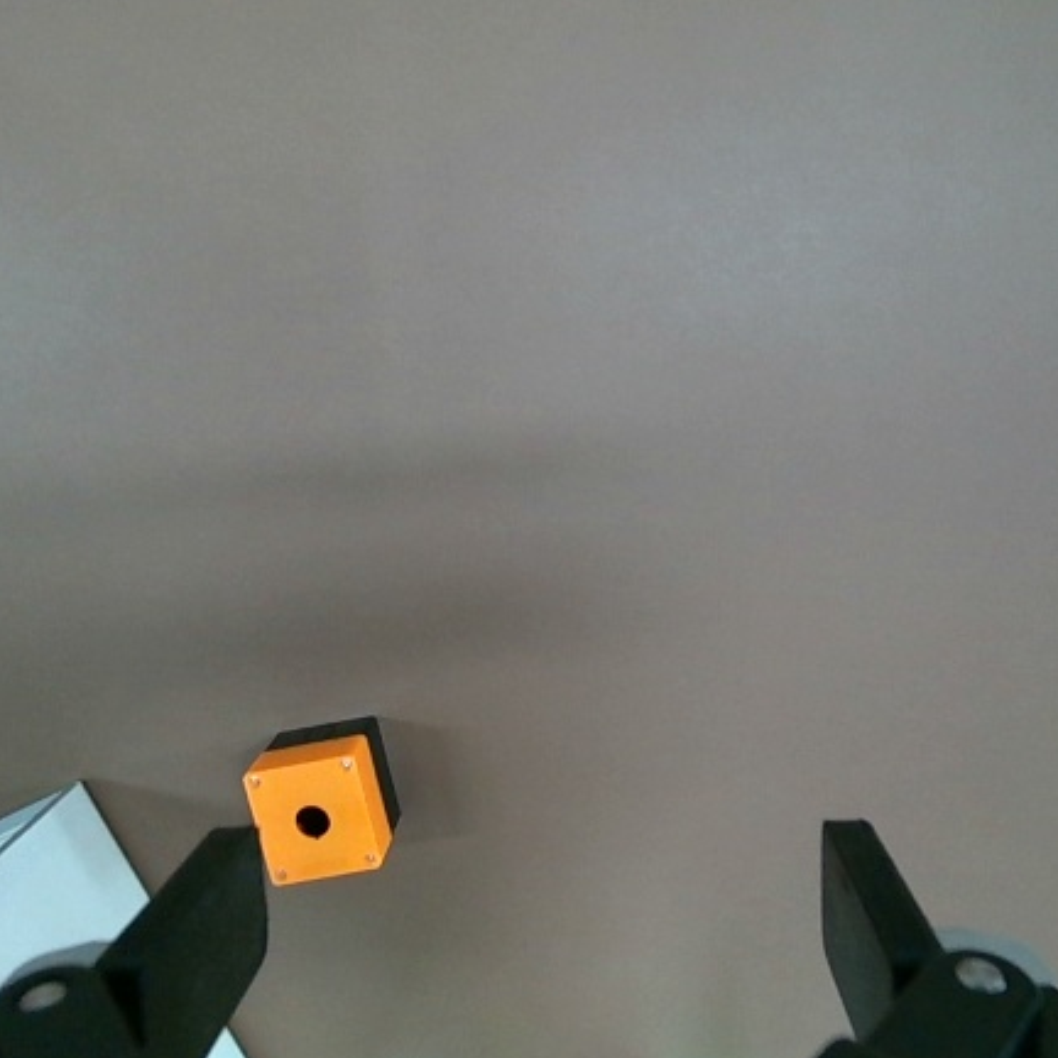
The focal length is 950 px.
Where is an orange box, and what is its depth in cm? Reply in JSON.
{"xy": [319, 787], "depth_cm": 59.8}
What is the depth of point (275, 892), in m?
0.679
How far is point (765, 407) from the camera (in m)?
0.613
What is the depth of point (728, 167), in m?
0.585
